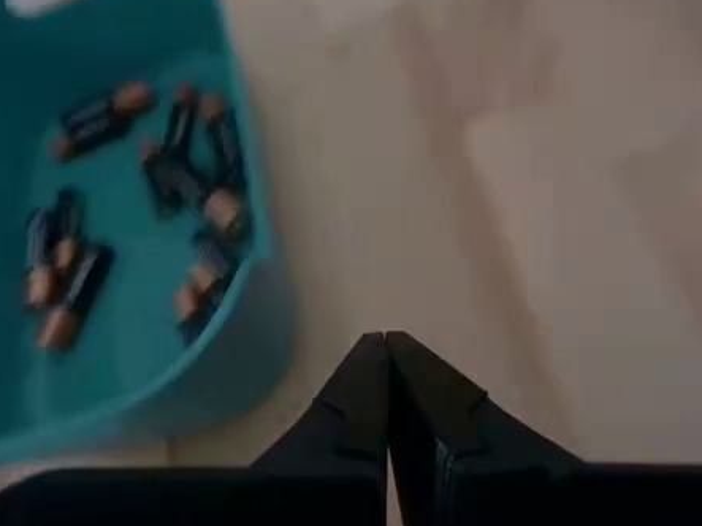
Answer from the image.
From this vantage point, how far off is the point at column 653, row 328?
Looks like 167 millimeters.
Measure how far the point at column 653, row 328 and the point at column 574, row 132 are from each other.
Close to 80 millimeters.
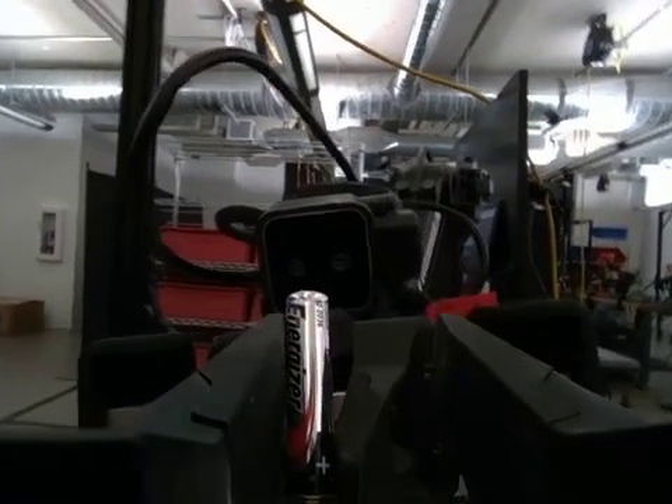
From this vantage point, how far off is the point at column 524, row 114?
Looks like 852 millimeters.
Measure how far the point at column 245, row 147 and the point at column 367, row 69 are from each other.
Close to 1508 millimeters.
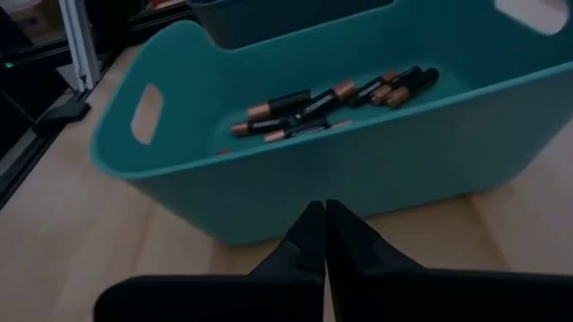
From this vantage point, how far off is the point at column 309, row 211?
Looks like 95 millimeters.
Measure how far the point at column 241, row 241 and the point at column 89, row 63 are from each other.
Close to 348 millimeters.
